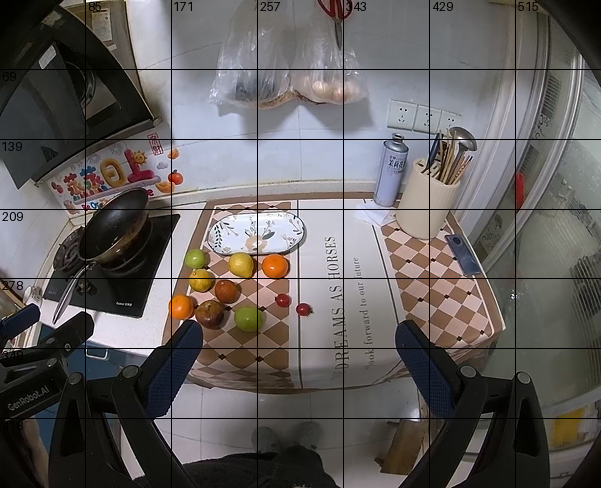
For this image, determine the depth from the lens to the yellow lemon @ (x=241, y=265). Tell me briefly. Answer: Somewhere near 53.8 cm.
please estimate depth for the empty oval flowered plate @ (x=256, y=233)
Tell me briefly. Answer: About 64.9 cm.
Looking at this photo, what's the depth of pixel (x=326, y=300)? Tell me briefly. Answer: Maybe 51.8 cm.
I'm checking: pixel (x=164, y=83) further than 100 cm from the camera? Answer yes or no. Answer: No
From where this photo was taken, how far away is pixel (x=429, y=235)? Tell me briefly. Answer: Maybe 60.0 cm.
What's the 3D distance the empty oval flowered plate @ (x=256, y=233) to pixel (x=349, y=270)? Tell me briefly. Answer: Roughly 27.8 cm.
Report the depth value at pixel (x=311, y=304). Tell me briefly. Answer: Estimated at 51.4 cm.
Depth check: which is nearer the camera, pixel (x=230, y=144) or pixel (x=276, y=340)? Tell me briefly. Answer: Pixel (x=276, y=340), by the look of it.
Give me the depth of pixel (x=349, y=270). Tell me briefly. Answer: Roughly 56.5 cm from the viewpoint.
